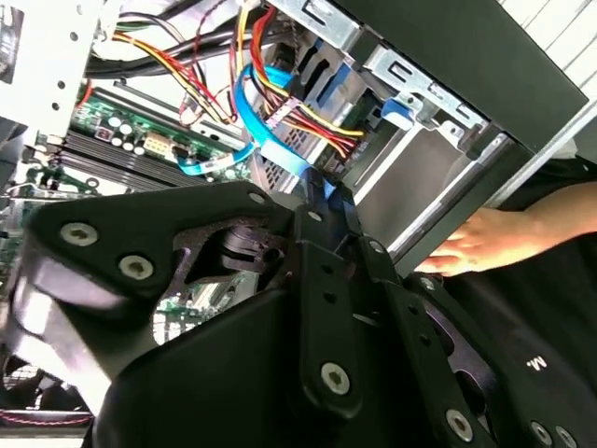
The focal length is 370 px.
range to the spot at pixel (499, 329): 630mm
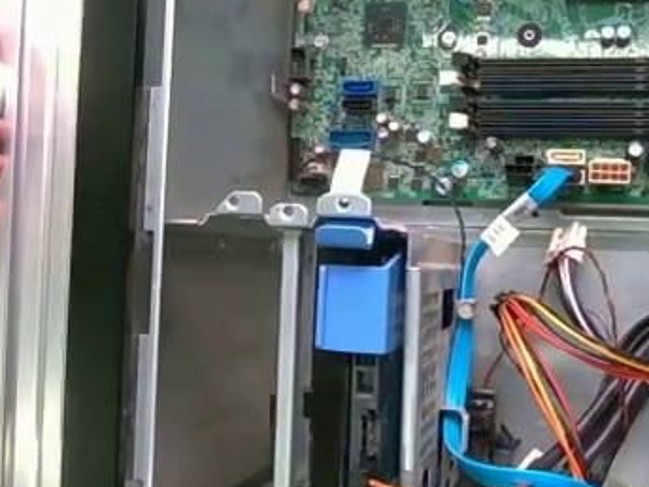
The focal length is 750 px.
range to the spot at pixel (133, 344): 238mm
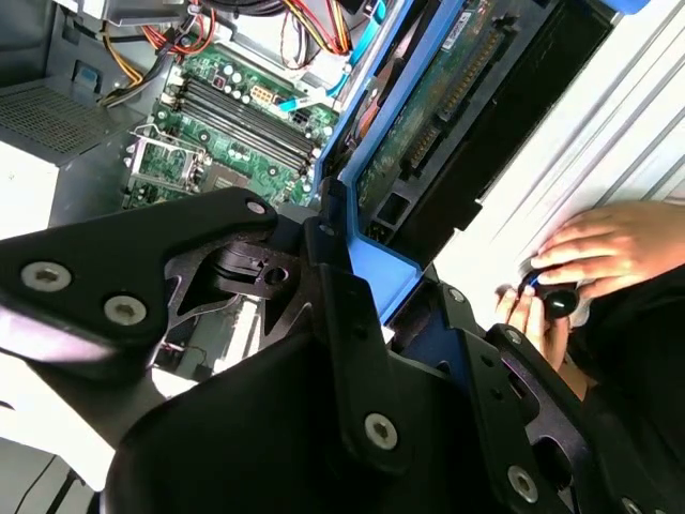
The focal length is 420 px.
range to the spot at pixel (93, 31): 379mm
